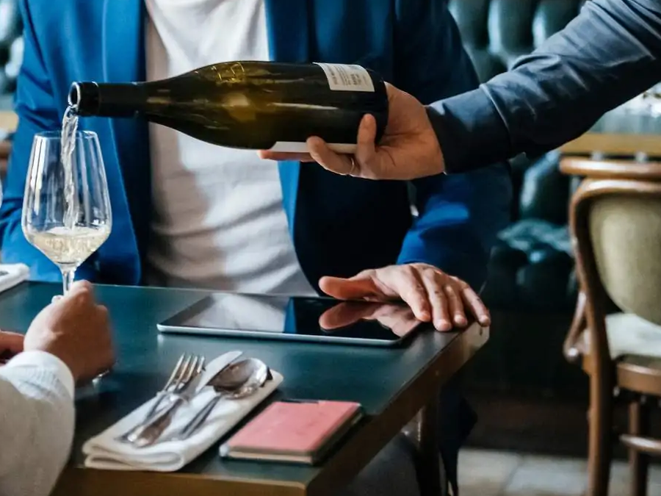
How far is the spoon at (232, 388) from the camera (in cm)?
132.6
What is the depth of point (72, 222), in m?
1.53
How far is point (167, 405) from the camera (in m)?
1.31
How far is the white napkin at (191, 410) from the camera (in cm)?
119.4
